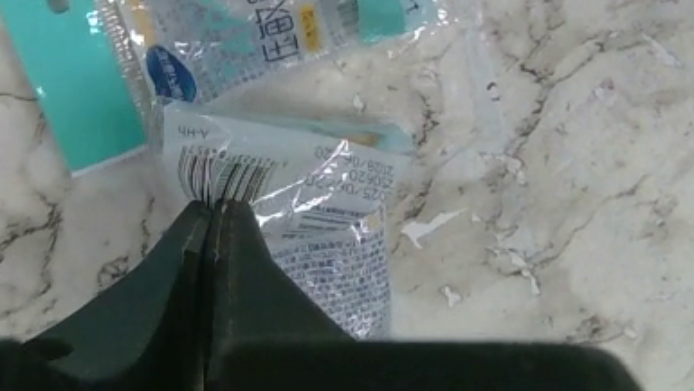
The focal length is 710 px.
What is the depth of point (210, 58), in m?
0.168
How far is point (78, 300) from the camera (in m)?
0.182
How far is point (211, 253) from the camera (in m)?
0.111
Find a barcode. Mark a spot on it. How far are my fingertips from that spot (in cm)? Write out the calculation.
Where the fingertips would meet: pixel (213, 216), depth ≈ 14.9 cm
Barcode: pixel (211, 177), depth ≈ 15.4 cm
Forward = object depth − fingertip depth = 15.4 − 14.9 = 0.5 cm
Right of the fingertips ≈ -0.1 cm
Down from the fingertips ≈ -0.8 cm
Straight-line distance = √(forward² + right² + down²) = √(0.5² + (-0.1)² + (-0.8)²) = 0.9 cm
